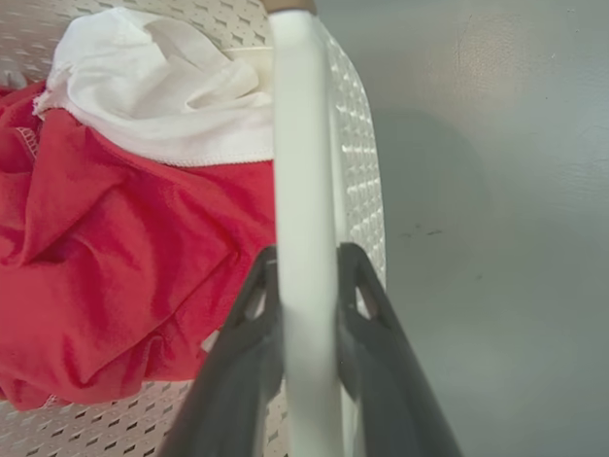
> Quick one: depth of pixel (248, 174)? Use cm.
19.7 cm.
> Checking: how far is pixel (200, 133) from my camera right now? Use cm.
18.5 cm.
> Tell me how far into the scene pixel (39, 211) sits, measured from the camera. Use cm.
18.0 cm.
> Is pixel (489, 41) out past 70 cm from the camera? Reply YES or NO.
NO.
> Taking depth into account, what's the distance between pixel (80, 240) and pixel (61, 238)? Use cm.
0.7 cm.
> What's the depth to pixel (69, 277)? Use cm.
18.5 cm.
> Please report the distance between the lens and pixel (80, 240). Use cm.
19.2 cm.
